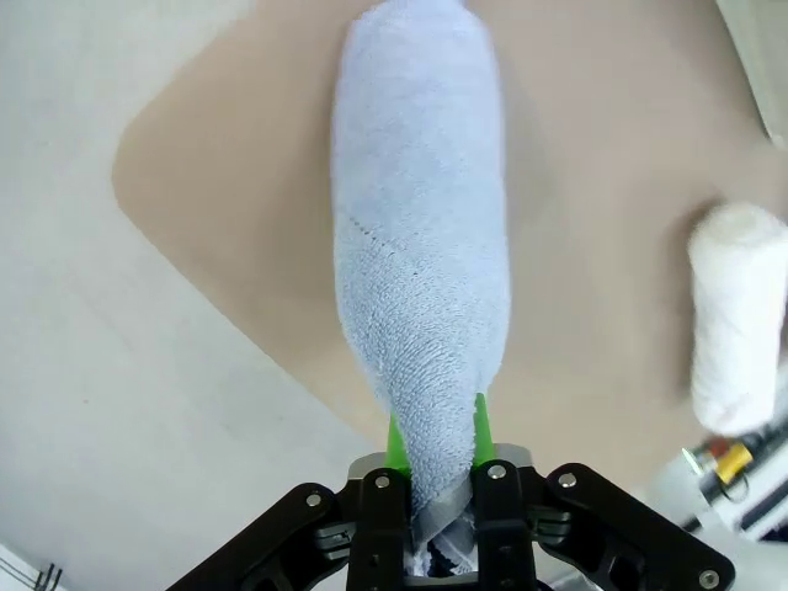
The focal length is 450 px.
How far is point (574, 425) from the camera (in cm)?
37.8
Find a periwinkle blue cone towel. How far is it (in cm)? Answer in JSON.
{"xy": [416, 142], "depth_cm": 15.8}
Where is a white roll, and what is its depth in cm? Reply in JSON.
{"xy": [740, 243], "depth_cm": 23.7}
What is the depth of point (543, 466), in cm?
40.1
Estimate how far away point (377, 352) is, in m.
0.138
